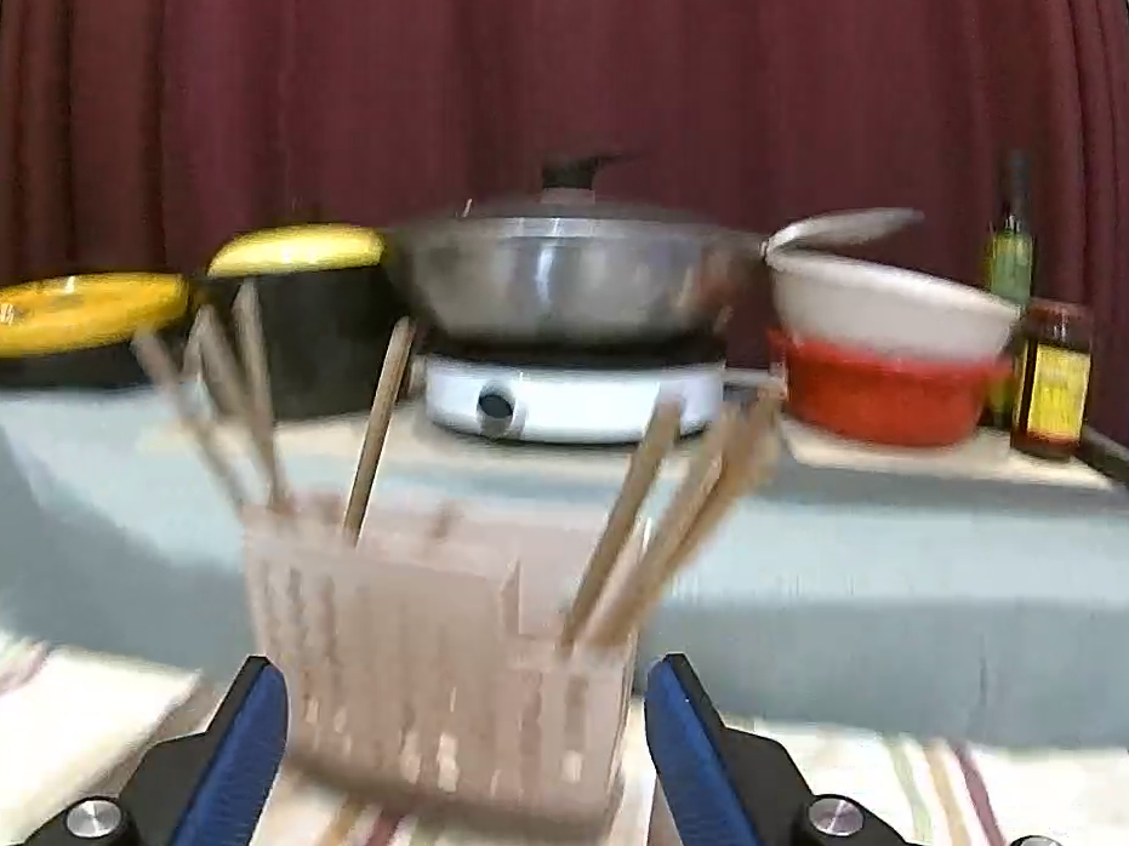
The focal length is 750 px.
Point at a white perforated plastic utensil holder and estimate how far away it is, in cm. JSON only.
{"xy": [429, 679], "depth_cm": 32.1}
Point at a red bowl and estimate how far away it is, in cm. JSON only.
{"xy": [881, 400], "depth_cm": 49.9}
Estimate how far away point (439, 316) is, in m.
0.567
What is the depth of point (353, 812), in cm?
35.2
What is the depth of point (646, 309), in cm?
50.1
